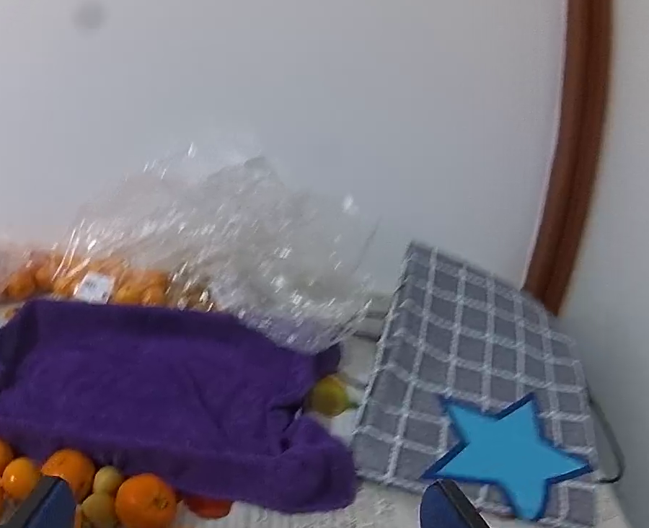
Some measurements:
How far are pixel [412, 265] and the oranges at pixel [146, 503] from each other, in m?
Around 0.396 m

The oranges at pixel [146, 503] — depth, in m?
Around 0.237 m

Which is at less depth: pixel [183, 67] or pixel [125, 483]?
Pixel [125, 483]

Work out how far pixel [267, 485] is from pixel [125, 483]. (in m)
Around 0.102 m

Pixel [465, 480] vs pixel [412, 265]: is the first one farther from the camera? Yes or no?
No

